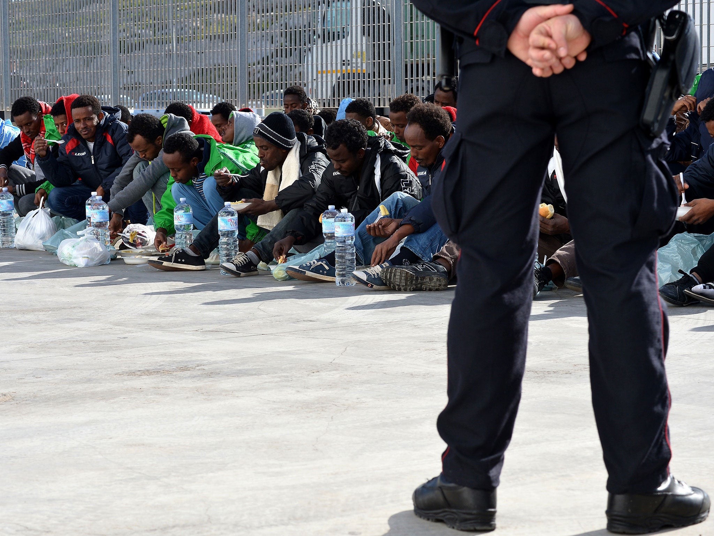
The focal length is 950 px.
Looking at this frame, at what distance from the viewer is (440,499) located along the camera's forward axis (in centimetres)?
210

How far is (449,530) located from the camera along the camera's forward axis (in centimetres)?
207

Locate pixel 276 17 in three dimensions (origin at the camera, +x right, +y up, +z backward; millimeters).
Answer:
(-1035, 3237, -12297)

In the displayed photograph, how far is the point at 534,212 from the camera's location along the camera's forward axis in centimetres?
205

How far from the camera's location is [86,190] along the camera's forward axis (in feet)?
31.2

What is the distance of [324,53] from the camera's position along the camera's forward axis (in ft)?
39.0

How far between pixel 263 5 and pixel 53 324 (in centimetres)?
831

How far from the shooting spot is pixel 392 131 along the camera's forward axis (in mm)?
9742

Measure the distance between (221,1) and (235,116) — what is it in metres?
4.69

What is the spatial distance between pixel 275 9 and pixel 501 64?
10.8m

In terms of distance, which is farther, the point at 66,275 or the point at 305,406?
the point at 66,275

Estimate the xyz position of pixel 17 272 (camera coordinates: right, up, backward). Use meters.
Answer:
(-2.66, -0.03, -7.45)

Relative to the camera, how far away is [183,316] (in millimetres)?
5215

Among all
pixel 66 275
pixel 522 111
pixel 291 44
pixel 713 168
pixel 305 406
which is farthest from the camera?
pixel 291 44

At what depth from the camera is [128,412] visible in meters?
3.06

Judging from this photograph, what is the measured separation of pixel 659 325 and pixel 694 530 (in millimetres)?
445

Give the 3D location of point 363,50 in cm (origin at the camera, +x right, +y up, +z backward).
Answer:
(7, 261, -1142)

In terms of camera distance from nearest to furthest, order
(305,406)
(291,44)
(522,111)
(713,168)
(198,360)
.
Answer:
(522,111) → (305,406) → (198,360) → (713,168) → (291,44)

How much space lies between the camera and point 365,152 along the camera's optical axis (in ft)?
22.5

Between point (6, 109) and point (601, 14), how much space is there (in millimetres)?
15121

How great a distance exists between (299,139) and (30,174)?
4.98m

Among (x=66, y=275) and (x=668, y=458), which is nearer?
(x=668, y=458)

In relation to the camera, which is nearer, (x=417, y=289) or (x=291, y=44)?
(x=417, y=289)
